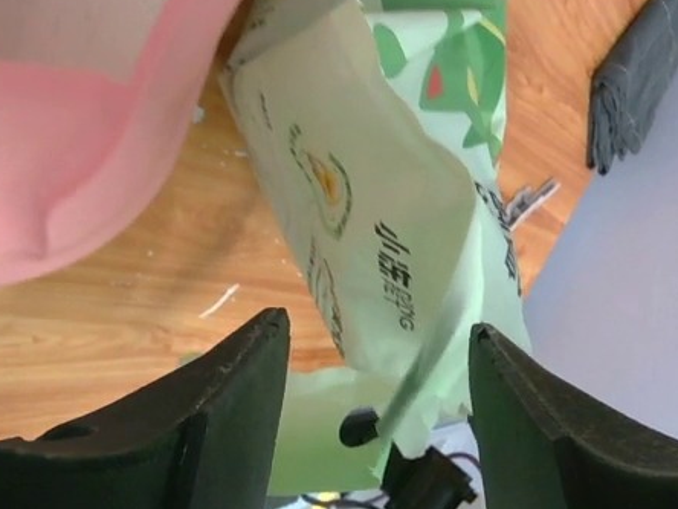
(1) Please tell me the depth of the spot at (587, 431) as seen from the camera. Round it.
Solution: It's 8 centimeters away.
(2) What's the distance to the spot at (545, 381) from the camera position? Round it.
Solution: Maybe 10 centimeters.
(3) Please tell me the depth of the spot at (180, 350) as seen from the camera. Round it.
Solution: It's roughly 41 centimeters from the lens.
(4) Estimate how far the spot at (645, 297) lies from the spot at (180, 350) in the physical scene. Round it.
Solution: Around 65 centimeters, point to point.
